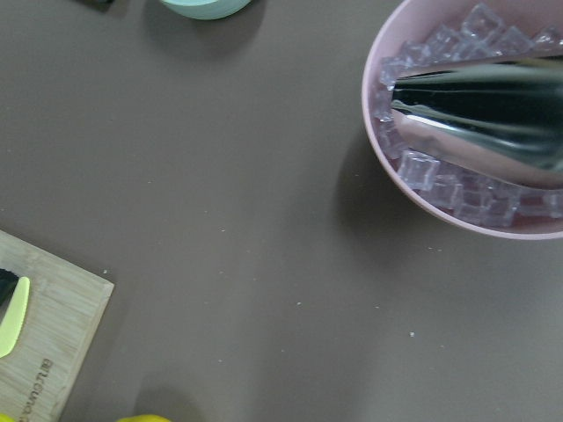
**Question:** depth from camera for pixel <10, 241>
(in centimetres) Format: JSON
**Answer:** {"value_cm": 40.2}

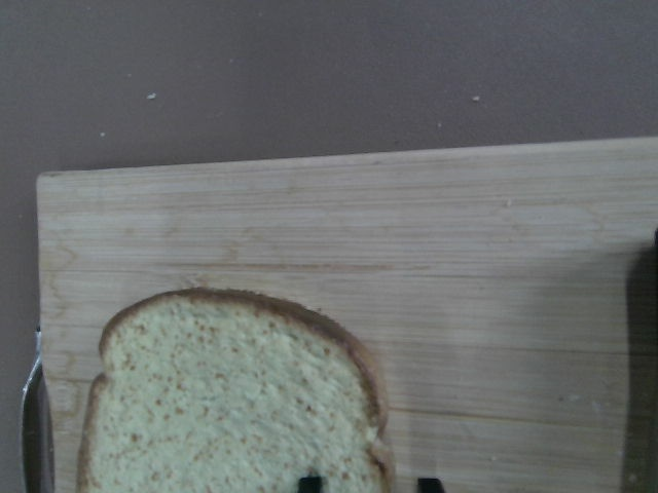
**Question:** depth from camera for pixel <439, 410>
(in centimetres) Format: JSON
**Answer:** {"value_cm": 15.5}

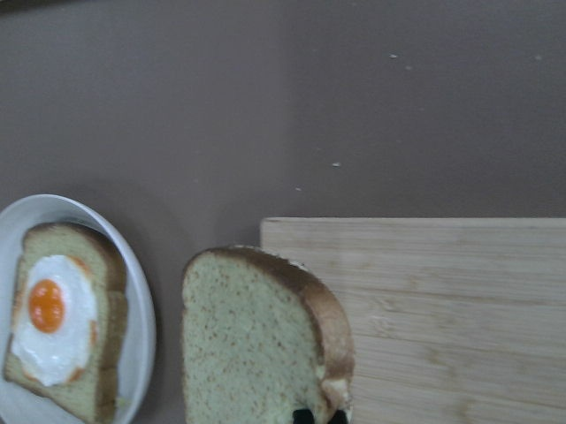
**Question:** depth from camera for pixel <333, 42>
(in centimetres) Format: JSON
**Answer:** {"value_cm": 26.6}

